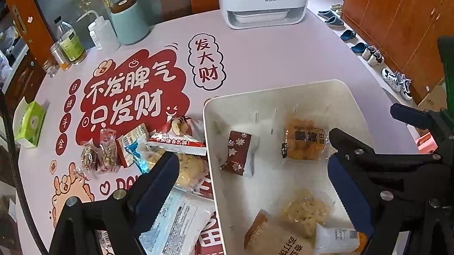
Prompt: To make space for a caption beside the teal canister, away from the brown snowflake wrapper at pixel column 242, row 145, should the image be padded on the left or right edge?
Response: Left

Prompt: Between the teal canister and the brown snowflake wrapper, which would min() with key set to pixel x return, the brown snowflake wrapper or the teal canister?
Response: The teal canister

